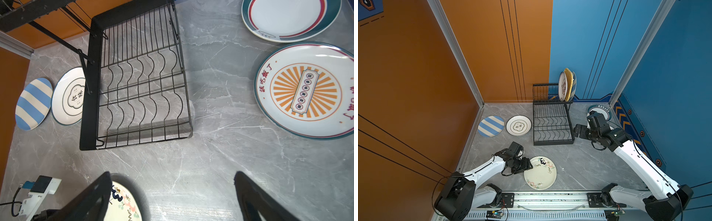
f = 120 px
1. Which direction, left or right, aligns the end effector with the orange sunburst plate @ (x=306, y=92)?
Right.
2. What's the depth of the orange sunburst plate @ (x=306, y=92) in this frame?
About 27.5 cm.
